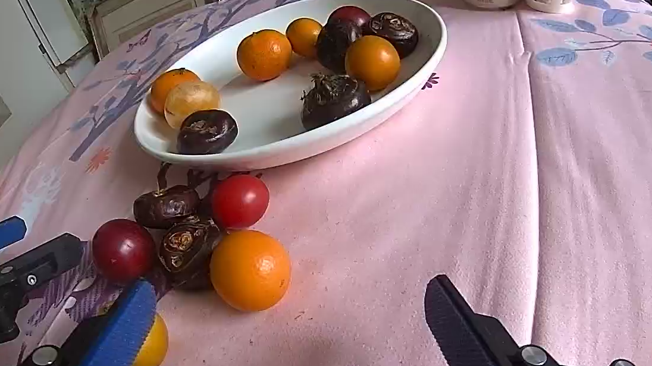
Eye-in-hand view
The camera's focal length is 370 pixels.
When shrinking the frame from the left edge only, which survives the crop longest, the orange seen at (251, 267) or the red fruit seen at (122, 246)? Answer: the orange
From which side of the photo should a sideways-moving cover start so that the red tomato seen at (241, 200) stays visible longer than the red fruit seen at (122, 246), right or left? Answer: left
